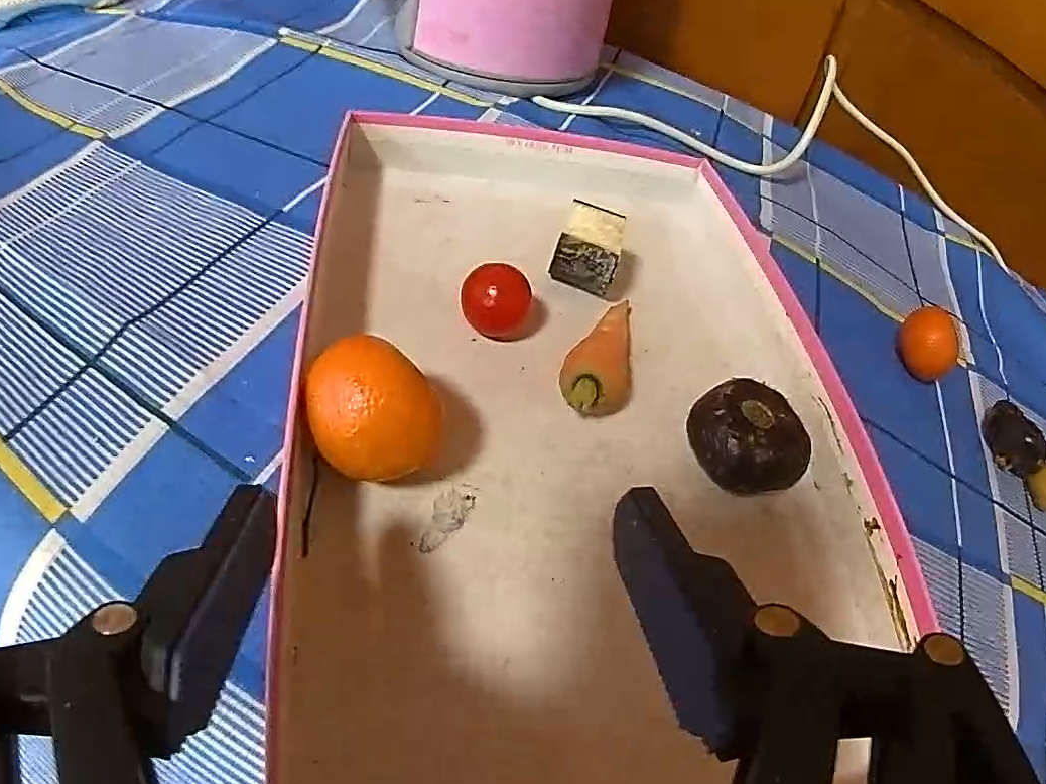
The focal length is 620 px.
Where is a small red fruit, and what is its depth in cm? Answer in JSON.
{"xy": [495, 297], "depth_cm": 21.1}
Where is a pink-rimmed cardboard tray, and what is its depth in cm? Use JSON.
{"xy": [478, 748], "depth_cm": 12.8}
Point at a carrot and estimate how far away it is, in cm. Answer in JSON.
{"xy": [596, 375], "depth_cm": 19.3}
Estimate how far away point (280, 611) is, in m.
0.123
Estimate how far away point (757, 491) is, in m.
0.181
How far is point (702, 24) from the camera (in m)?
0.453
